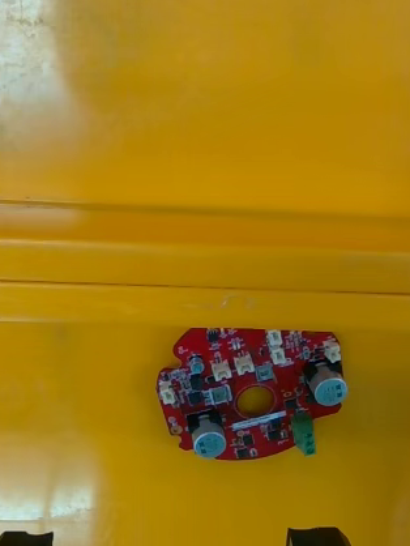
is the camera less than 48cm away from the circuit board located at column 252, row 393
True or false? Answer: true
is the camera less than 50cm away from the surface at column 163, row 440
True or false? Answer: true
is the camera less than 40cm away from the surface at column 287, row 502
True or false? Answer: true
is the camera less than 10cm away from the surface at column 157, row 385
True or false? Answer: false
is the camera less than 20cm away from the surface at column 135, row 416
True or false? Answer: false
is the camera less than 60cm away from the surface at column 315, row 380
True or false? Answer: true
